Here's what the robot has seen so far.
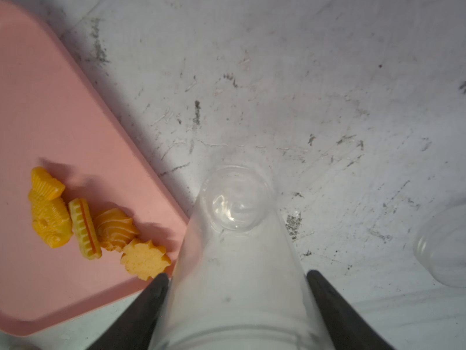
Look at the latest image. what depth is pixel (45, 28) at 11.8 centimeters
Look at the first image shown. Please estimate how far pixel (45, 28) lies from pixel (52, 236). 14.2 centimeters
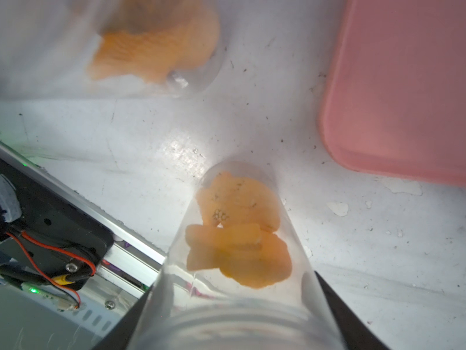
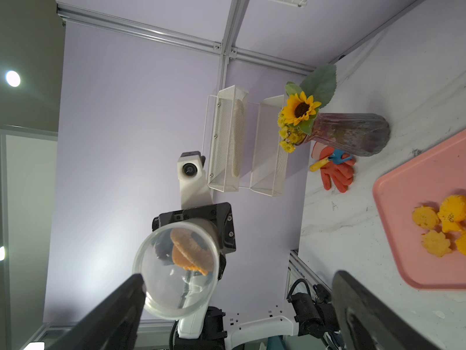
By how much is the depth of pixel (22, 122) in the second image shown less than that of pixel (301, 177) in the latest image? 70.9 centimeters
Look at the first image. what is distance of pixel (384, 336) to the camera 21.6 centimeters
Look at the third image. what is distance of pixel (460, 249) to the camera 31.0 centimeters
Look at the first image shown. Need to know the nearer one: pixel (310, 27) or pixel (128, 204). pixel (310, 27)
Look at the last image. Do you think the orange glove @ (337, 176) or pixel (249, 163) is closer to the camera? the orange glove @ (337, 176)
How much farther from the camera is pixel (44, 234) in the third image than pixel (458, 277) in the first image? 68.6 centimeters
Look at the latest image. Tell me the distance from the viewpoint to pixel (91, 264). 74.4 centimeters
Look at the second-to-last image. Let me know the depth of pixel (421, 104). 12.4 centimeters
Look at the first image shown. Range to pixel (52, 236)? 16.4 centimeters
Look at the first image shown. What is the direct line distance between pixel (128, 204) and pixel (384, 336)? 29.7 centimeters
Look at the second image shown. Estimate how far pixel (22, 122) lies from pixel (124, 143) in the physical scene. 7.3 centimeters
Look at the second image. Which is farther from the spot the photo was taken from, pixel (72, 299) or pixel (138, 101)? pixel (72, 299)
